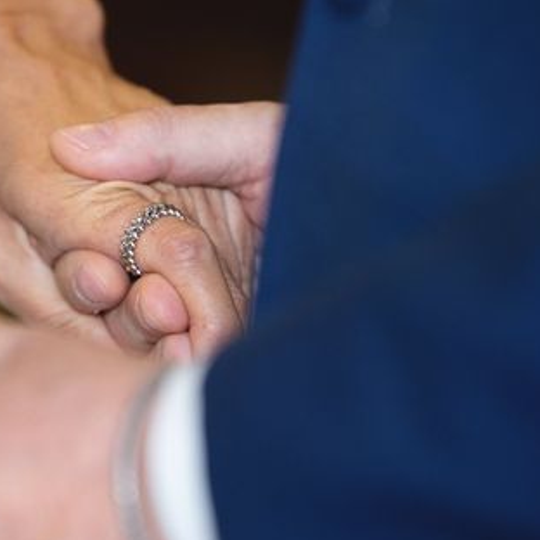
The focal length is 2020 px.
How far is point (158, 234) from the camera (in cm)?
64.6
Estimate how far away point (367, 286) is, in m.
0.468
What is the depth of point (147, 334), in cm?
64.5
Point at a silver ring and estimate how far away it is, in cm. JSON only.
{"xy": [139, 231], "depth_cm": 65.0}
